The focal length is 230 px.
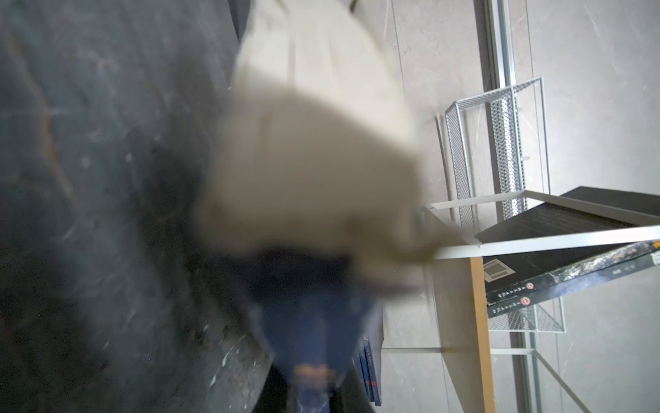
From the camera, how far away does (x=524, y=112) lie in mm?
502

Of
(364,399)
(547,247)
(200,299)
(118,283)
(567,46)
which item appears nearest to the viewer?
(364,399)

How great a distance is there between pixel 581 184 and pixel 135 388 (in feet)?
2.514

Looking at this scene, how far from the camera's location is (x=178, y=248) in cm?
13.1

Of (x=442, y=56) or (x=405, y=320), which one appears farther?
(x=405, y=320)

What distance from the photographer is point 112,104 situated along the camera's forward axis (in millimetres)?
108

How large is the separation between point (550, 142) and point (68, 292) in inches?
29.28

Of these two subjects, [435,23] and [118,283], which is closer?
[118,283]

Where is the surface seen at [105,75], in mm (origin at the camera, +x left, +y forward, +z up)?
(97, 108, 58)

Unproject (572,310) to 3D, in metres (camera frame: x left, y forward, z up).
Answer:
(-0.592, 0.531, -0.221)

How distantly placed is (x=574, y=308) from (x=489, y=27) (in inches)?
24.17

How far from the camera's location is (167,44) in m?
0.147

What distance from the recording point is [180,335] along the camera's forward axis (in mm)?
125

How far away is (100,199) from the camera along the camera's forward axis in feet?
0.322

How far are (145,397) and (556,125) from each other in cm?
74.6

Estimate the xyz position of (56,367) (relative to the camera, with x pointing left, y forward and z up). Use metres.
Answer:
(0.087, 0.078, -0.050)

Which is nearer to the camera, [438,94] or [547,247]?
[547,247]

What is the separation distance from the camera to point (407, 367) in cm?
63.6

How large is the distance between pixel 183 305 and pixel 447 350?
46.3 cm

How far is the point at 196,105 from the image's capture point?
16.3cm

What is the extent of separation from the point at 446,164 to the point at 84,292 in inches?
24.52

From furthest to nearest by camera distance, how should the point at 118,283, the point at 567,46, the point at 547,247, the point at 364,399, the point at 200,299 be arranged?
1. the point at 567,46
2. the point at 547,247
3. the point at 200,299
4. the point at 118,283
5. the point at 364,399

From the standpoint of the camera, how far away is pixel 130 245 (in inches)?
4.21
